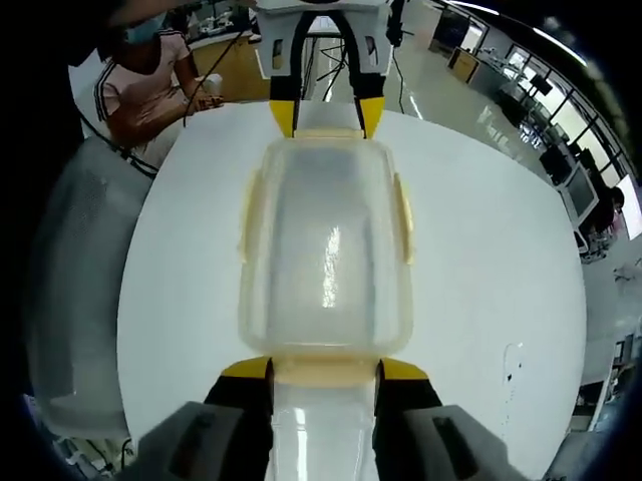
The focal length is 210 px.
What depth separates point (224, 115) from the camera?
311 millimetres

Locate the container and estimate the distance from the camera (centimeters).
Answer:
[324, 256], 22.3 centimeters

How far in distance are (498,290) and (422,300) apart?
14.9 cm

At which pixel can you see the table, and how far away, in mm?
[492,271], 245 mm

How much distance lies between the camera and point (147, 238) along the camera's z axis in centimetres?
22.3

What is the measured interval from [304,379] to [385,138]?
0.358m

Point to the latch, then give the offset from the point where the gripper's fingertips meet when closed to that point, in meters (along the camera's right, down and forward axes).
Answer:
(323, 372), offset (-0.011, 0.010, -0.020)

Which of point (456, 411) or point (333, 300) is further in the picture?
point (333, 300)

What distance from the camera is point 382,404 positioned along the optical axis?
0.065m

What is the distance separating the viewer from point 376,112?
14.3cm

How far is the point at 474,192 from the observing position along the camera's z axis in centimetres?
29.1

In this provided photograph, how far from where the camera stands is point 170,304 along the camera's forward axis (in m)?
0.201

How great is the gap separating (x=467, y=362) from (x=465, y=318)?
2.38 inches

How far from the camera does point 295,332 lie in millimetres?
171

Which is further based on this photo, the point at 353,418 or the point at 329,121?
the point at 329,121

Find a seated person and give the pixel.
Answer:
[140,85]

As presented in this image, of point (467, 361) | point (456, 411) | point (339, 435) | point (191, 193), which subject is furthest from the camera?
point (191, 193)

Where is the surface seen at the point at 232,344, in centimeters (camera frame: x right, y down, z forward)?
(-9.6, 9.2, 19.6)

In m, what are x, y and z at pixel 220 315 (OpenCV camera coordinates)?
(-0.112, 0.063, 0.204)

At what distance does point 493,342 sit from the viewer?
21.1cm

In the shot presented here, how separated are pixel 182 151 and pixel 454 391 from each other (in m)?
0.554
